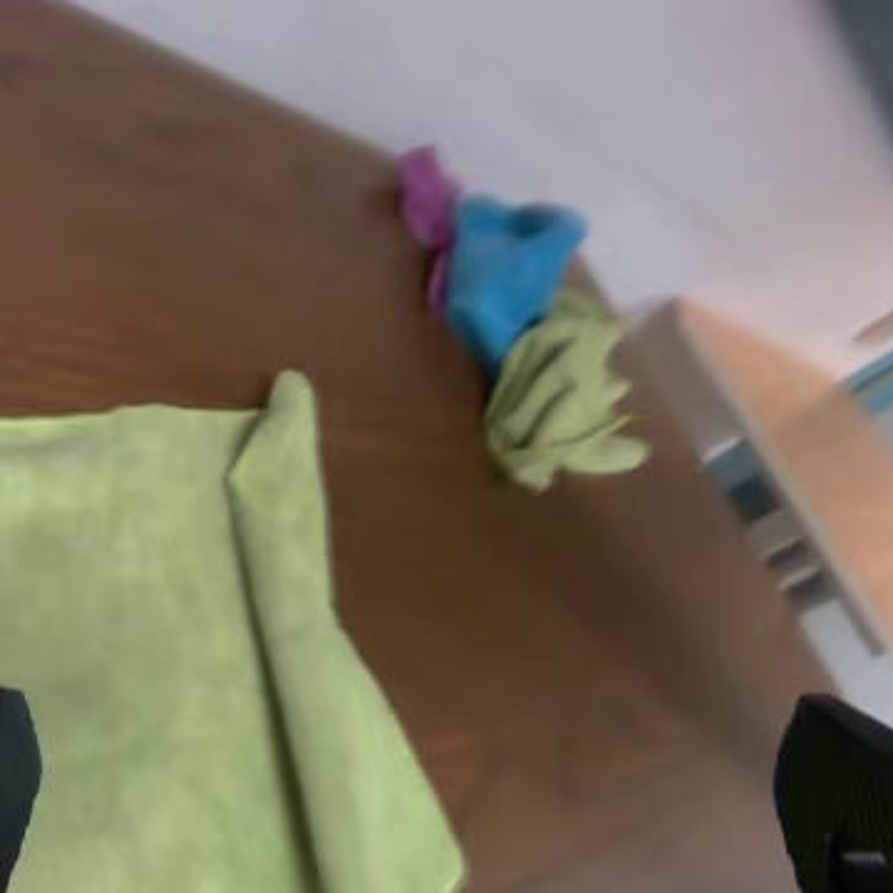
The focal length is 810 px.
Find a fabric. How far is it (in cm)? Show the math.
Pixel: (519, 244)
Edge pixels: (449, 281), (552, 295)
Size in pixels = sqrt((552 - 449)^2 + (295 - 281)^2) = 104 px
Actual size ≈ 9.2 cm
Depth = focal length * actual size / size in pixels = 810 * 9.2 / 104 = 71.7 cm
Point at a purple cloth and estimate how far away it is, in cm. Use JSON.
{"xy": [430, 194], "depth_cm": 74.4}
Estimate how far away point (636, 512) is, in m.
0.760
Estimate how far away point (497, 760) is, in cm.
43.2
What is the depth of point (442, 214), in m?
0.740
